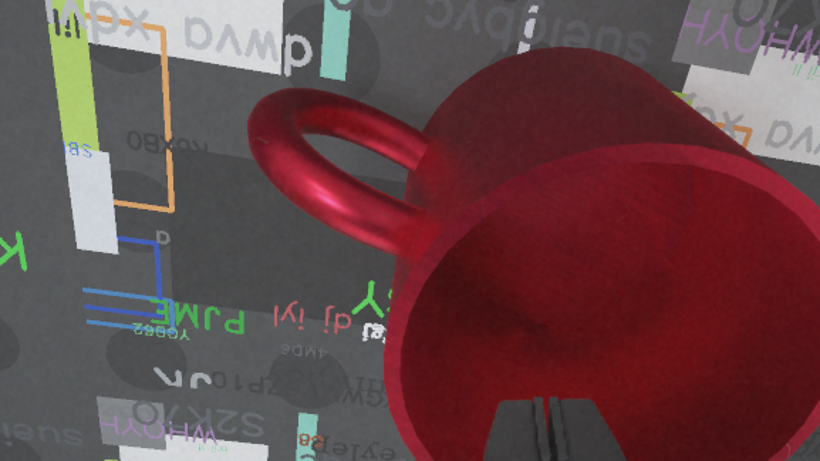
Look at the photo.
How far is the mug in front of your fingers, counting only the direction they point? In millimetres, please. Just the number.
92
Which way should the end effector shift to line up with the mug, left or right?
right
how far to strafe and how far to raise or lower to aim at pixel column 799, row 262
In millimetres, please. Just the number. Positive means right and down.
[51, -14]
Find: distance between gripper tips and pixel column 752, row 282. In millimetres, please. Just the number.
73
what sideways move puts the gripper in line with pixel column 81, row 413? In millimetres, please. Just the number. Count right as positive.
-147
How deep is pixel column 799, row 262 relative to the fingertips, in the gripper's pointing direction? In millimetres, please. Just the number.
29
